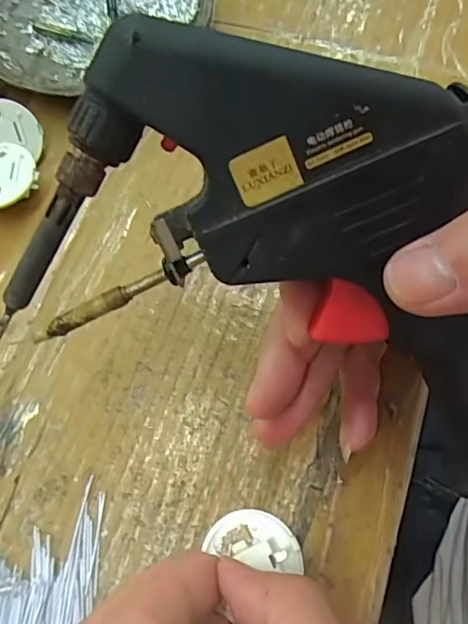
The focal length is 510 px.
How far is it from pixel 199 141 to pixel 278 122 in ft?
0.071

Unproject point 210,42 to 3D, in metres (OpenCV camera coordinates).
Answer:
(-0.006, -0.068, 0.125)

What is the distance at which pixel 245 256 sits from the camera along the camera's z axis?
0.473ft

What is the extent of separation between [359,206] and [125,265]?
0.459 feet

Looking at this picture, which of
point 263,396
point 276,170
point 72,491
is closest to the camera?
point 276,170

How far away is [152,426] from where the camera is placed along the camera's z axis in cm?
22.1

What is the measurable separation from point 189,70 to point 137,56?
0.014 m

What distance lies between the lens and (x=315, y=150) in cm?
13.4

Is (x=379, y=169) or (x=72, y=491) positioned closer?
(x=379, y=169)

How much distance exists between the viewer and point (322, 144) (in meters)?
0.134

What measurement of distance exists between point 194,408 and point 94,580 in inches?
2.99

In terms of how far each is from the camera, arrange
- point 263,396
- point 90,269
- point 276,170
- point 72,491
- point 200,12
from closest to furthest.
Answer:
point 276,170, point 263,396, point 72,491, point 90,269, point 200,12

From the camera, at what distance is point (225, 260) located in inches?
5.68

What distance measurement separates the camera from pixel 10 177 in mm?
251

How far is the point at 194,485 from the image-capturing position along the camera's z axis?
212 mm

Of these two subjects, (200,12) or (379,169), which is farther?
(200,12)

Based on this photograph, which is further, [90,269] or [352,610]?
[90,269]

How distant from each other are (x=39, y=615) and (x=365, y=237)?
0.181 metres

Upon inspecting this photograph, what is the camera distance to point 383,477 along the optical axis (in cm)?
21.0

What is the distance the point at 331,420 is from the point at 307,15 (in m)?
0.241

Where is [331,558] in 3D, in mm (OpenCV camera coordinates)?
(37, 94, 201)

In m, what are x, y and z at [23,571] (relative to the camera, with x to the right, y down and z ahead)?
(-0.083, 0.102, 0.201)

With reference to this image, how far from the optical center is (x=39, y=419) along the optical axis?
225 millimetres
